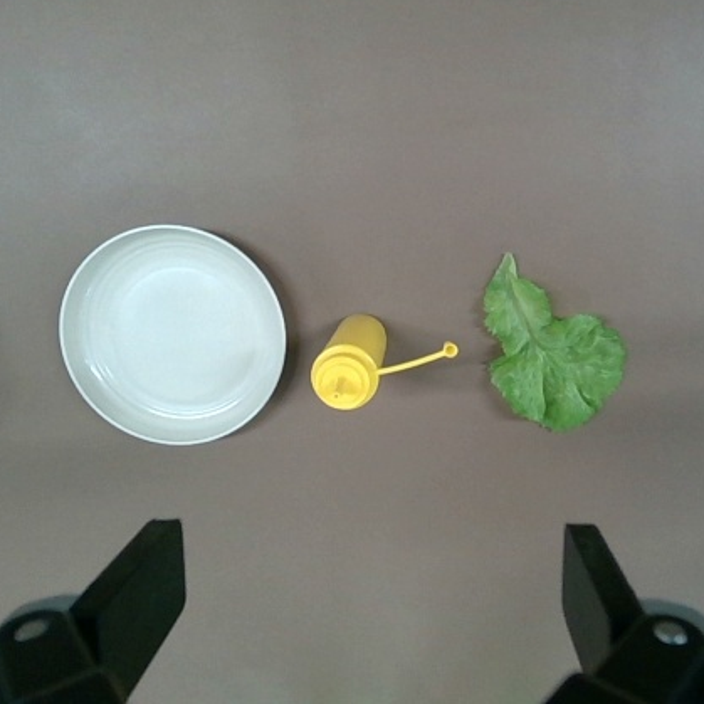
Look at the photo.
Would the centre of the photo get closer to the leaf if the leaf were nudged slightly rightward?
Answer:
no
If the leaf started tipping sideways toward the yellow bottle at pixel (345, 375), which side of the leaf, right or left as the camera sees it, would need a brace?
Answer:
left
